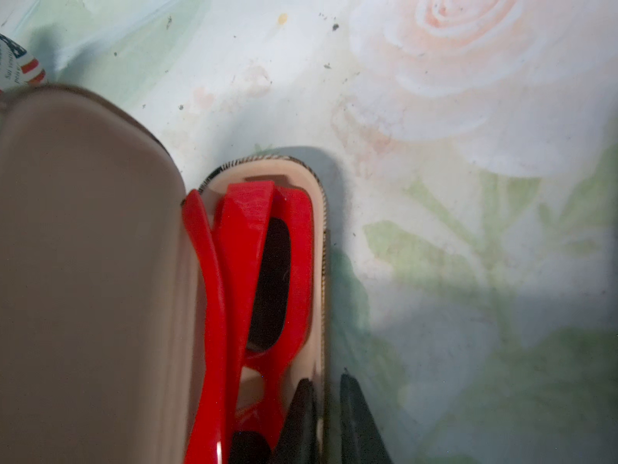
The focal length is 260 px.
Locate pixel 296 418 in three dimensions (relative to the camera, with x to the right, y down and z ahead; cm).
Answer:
(-0.3, 5.0, 7.3)

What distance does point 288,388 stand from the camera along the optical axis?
89mm

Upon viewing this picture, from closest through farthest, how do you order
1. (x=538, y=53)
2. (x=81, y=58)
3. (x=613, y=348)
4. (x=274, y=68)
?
(x=613, y=348), (x=538, y=53), (x=274, y=68), (x=81, y=58)

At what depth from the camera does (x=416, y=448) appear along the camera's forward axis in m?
0.088

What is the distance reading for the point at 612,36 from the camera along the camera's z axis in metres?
0.089

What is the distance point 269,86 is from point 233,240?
8.9cm

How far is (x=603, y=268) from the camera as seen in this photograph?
0.079 meters

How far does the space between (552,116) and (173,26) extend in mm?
212

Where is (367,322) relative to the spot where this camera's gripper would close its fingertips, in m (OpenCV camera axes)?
(0.017, -0.019, 0.008)

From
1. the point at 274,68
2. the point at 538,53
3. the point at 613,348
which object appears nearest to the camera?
the point at 613,348

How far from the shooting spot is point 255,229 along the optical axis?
9.0 cm

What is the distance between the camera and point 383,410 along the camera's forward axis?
0.094 meters

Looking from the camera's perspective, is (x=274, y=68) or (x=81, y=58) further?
(x=81, y=58)

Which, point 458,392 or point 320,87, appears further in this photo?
point 320,87

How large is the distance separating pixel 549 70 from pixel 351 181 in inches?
3.29

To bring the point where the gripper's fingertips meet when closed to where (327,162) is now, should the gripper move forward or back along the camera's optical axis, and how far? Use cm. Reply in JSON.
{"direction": "forward", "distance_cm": 2.6}

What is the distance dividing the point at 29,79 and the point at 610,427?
1.037 ft

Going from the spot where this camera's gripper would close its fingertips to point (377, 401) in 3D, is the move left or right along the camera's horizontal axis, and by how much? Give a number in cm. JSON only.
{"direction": "right", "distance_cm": 1.9}

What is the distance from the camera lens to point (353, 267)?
0.352 feet

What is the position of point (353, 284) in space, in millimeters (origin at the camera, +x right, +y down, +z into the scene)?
(19, 20, 106)

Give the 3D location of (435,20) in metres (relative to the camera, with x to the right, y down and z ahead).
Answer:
(0.057, -0.087, 0.114)

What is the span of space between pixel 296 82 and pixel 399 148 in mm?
63

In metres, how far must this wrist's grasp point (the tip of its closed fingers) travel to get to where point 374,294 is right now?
0.036

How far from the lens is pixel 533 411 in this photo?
0.079 metres

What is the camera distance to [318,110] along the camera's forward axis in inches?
5.00

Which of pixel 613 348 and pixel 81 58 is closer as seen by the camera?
pixel 613 348
